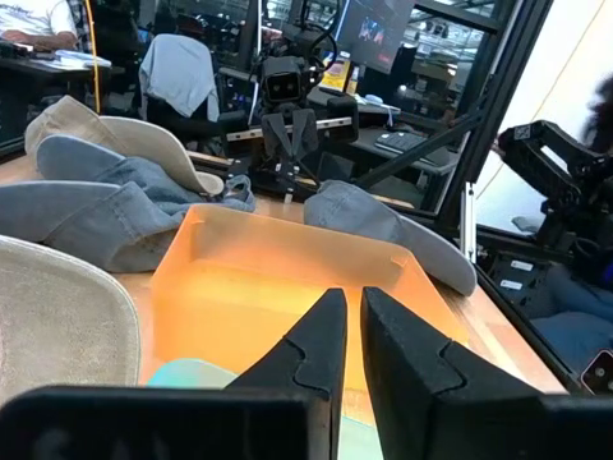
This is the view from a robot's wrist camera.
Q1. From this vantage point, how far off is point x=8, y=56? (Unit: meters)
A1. About 1.777 meters.

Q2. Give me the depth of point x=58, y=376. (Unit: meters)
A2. About 0.241 meters.

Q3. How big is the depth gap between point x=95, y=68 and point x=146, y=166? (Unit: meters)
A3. About 1.636 meters.

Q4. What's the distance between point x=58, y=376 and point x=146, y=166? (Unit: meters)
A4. About 0.272 meters.

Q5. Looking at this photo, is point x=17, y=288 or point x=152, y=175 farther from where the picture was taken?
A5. Point x=152, y=175.

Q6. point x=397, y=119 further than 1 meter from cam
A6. Yes.

